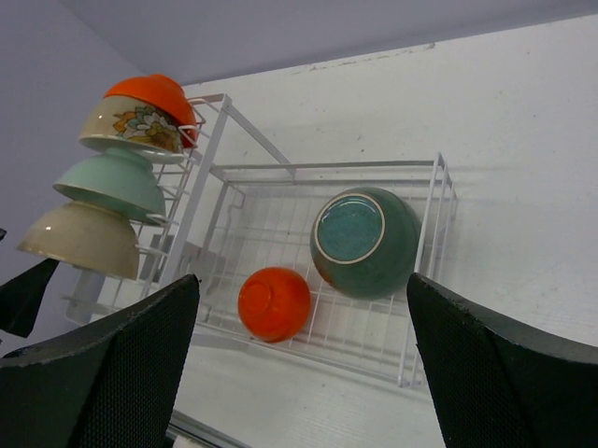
Input: distance camera the teal bowl at pixel (367, 241)
(Unit: cm)
Output: 43.8 centimeters
Input: Can you tell how far the spot at pixel (521, 249) is from the camera? (Unit: cm)
Output: 46.3 centimeters
Input: Quick one: depth of the spot at pixel (210, 90)? (Unit: cm)
Output: 89.0 centimeters
Input: What's the depth of the spot at pixel (242, 401) in this frame? (Unit: cm)
Output: 57.6 centimeters
Input: Farther one, the spot at pixel (160, 125) or the spot at pixel (486, 177)?
Output: the spot at pixel (486, 177)
Input: between the spot at pixel (149, 72) and the spot at pixel (261, 316) which is further from camera
Output: the spot at pixel (149, 72)
Input: How far is it from the teal bowl at pixel (367, 241) over to the spot at pixel (149, 72)? (Unit: cm)
Output: 80.8 centimeters
